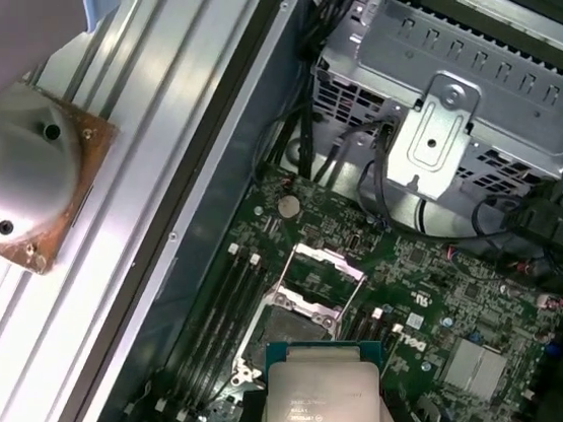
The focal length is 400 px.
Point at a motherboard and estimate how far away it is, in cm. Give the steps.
Position in the image: (307, 269)
Opposite edges: (207, 277), (520, 406)
Size in pixels = sqrt((520 - 207)**2 + (406 - 277)**2) = 339 px
Real size ~ 30.3 cm
Depth = focal length * real size / size in pixels = 400 * 30.3 / 339 = 35.8 cm
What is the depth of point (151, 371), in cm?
34.6
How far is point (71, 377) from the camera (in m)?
0.379
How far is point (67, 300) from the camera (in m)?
0.381
